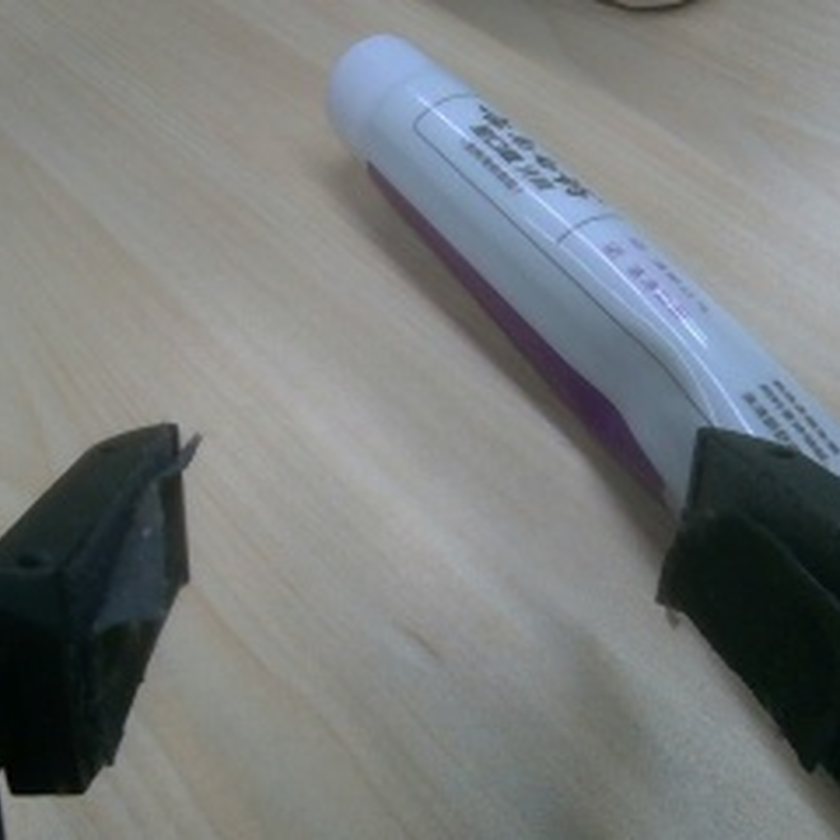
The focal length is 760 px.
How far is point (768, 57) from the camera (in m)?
0.216
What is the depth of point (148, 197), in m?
0.195
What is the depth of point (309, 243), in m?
0.185
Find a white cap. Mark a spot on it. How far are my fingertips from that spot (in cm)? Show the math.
Where the fingertips would meet: pixel (422, 464), depth: about 11.2 cm
White cap: pixel (383, 61), depth: about 17.2 cm
Ahead = object depth - fingertip depth = 17.2 - 11.2 = 6.0 cm
Right of the fingertips: about -0.4 cm
Down from the fingertips: about -8.8 cm
Distance = sqrt(ahead^2 + right^2 + down^2) = sqrt(6.0^2 + (-0.4)^2 + (-8.8)^2) = 10.7 cm
